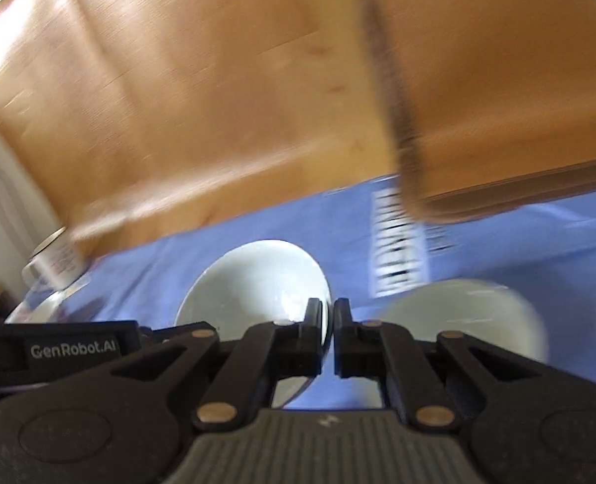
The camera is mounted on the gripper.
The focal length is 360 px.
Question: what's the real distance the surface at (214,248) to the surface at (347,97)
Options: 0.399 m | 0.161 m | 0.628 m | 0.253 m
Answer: 0.253 m

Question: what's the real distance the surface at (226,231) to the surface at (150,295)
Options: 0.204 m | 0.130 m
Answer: 0.130 m

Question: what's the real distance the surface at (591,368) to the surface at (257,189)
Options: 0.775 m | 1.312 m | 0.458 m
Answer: 0.458 m

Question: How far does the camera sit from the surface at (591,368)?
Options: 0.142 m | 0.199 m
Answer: 0.142 m

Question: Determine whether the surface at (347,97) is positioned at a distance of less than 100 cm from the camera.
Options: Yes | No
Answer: Yes

